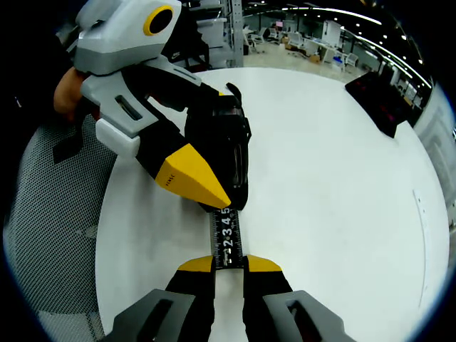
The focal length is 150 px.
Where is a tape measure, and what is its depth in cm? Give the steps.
Position in the image: (226, 246)
Edge pixels: (212, 239), (240, 237)
Size in the image = √((240 - 212)² + (239 - 237)²) = 28 px
Real size ≈ 2.2 cm
Distance from the camera = focal length × real size / size in the image = 150 × 2.2 / 28 = 11.8 cm
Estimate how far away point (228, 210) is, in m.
0.133
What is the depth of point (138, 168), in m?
0.193
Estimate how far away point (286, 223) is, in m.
0.143
